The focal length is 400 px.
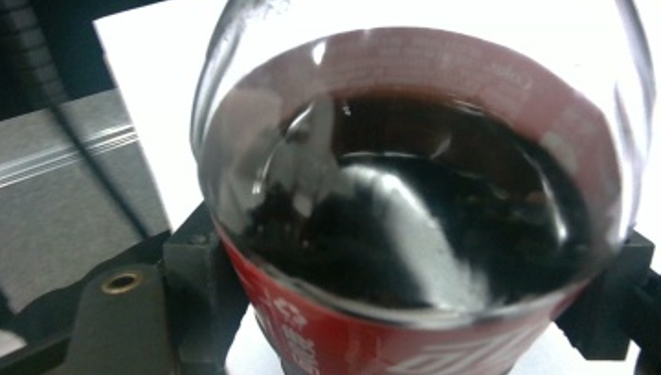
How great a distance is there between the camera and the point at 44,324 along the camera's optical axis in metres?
0.321

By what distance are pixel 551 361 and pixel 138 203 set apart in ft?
4.181

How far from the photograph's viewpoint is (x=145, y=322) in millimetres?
62

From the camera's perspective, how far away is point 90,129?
1.484 meters

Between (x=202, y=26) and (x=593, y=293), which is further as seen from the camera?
(x=202, y=26)

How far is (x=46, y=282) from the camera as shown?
43.72 inches

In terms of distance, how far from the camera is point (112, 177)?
1.325 m

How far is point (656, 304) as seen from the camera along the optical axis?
2.57 inches

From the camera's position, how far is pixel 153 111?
315mm

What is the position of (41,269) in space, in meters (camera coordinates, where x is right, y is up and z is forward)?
(-0.788, -0.222, 1.135)

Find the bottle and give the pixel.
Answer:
(423, 182)

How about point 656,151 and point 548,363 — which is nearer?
point 548,363

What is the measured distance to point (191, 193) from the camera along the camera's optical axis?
25.6 centimetres

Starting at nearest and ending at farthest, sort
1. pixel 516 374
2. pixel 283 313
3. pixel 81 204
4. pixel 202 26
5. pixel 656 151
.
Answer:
pixel 283 313, pixel 516 374, pixel 656 151, pixel 202 26, pixel 81 204

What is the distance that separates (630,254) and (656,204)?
0.194 m

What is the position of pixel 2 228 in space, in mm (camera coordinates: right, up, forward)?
(-965, -121, 1229)

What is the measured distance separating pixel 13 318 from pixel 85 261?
3.014 ft
